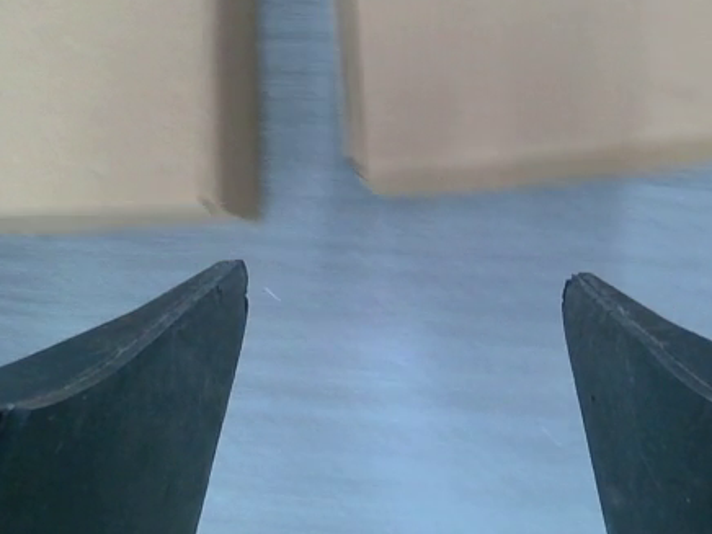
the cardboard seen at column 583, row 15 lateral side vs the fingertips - Right.
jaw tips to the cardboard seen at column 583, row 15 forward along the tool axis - 16 centimeters.
